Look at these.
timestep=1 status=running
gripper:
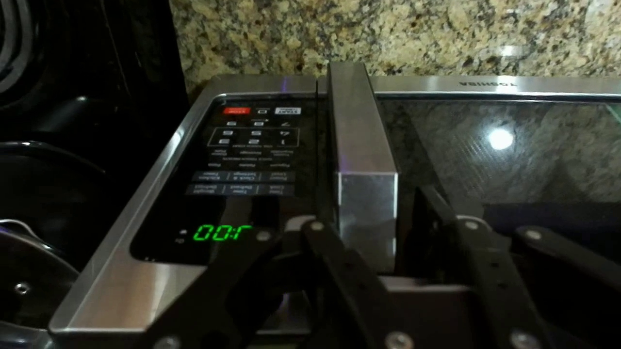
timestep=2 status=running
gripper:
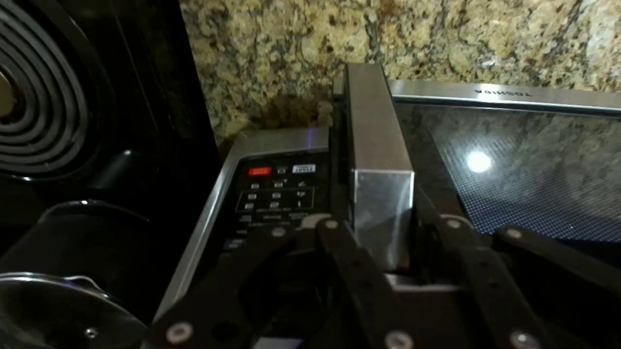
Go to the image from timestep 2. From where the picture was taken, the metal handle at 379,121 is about 179 mm away.
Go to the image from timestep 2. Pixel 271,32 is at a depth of 348 mm.
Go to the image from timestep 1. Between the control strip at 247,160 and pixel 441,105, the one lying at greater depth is pixel 441,105.
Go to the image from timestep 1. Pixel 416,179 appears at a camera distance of 212 mm.
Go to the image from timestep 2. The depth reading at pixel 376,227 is 149 mm.
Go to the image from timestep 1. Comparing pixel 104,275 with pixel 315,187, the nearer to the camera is pixel 104,275.
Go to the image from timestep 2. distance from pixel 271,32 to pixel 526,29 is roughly 243 mm
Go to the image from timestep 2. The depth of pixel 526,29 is 337 mm.
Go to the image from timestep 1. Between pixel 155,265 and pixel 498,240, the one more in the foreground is pixel 498,240.
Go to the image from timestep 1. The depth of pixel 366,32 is 343 mm.
